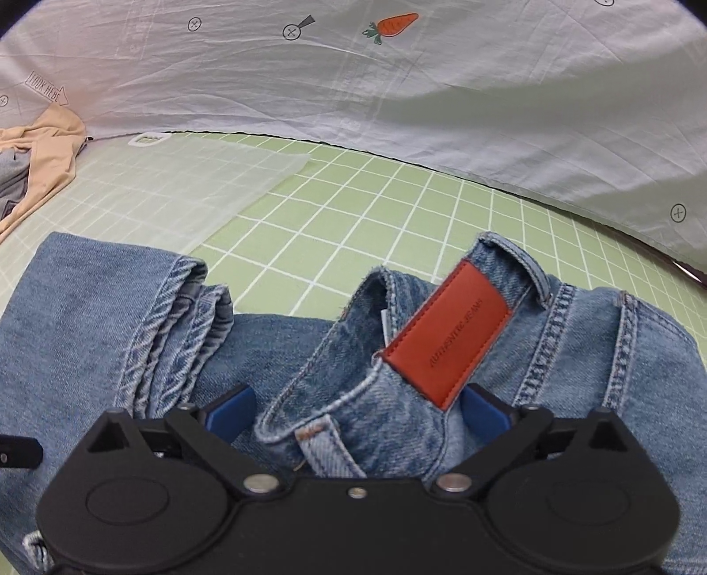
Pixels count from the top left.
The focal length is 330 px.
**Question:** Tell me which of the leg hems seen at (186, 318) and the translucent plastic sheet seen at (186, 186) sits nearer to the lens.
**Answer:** The leg hems

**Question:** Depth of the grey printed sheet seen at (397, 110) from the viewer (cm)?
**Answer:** 36.9 cm

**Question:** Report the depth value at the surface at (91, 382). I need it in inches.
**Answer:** 5.4 in

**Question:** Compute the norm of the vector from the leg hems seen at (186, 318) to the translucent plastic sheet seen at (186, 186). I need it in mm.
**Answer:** 223 mm

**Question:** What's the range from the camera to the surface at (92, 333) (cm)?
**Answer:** 14.7 cm

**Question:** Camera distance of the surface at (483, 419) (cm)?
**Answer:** 10.6 cm

